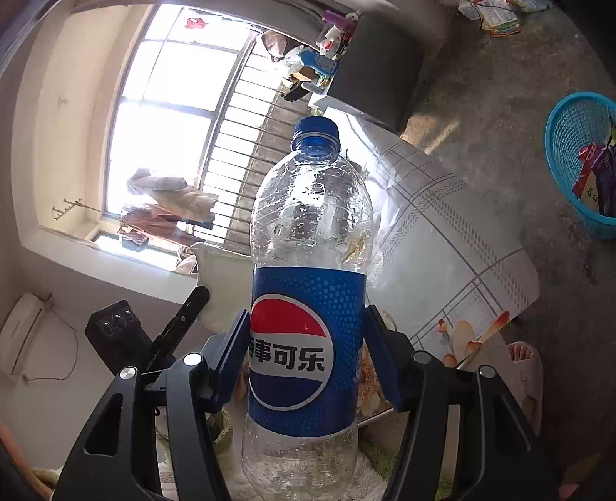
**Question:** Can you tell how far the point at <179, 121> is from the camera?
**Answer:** 2.04 m

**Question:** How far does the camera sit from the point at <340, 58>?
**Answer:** 0.80 m

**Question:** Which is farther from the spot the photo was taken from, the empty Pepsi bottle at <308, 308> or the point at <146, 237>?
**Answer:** the point at <146, 237>

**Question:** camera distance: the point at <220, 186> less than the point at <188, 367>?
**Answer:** nope

